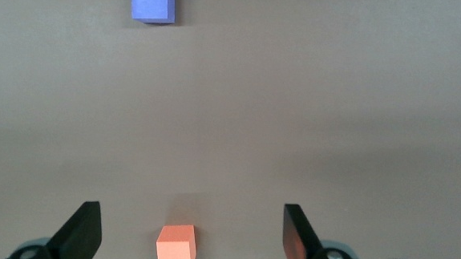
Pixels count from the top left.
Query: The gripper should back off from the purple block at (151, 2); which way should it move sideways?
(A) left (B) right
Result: (B)
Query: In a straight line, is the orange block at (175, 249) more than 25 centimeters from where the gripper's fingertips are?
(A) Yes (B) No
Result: (A)
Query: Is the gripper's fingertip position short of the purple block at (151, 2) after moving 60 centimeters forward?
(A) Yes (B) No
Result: (B)
